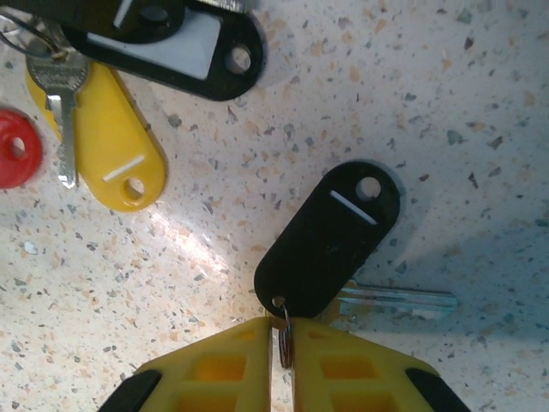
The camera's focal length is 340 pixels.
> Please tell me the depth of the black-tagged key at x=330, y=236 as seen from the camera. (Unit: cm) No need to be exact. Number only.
9
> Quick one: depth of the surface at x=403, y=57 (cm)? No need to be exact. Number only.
8
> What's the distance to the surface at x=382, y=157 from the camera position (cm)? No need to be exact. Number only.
8
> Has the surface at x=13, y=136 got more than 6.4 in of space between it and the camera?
No.
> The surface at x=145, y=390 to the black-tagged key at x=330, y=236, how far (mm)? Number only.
53
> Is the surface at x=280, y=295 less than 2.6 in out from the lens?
No.
